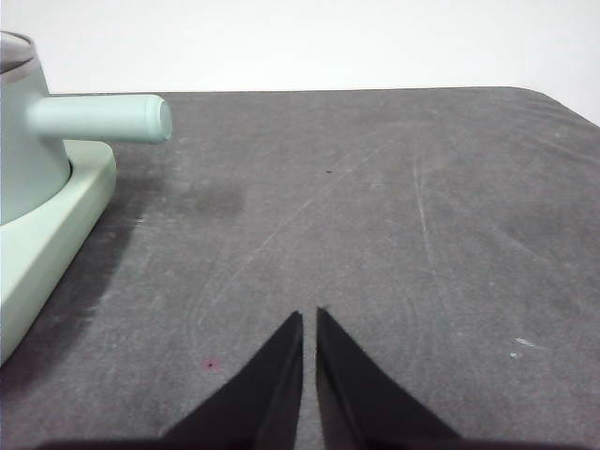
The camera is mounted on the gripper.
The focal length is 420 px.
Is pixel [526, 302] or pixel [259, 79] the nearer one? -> pixel [526, 302]
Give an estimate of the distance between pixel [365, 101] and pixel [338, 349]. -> 60.8 cm
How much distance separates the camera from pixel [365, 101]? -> 65.7 cm
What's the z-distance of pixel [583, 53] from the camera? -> 68.6 cm
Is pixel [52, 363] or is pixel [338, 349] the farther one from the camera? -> pixel [52, 363]
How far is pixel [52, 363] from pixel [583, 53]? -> 82.2 cm
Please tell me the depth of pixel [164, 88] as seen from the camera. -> 68.5 cm
